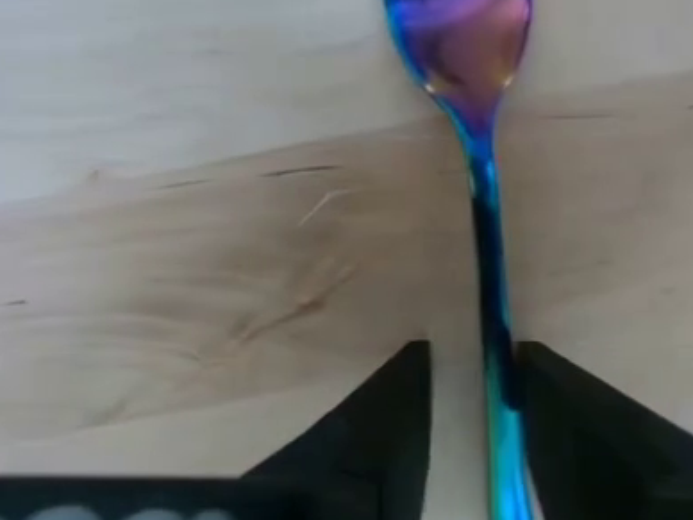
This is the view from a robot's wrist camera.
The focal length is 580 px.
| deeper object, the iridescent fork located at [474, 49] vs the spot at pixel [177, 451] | the spot at pixel [177, 451] |
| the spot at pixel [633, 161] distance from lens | 10 centimetres |
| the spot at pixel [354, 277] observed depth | 10 centimetres |
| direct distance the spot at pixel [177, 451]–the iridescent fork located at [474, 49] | 9 centimetres |
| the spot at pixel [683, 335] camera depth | 10 centimetres |
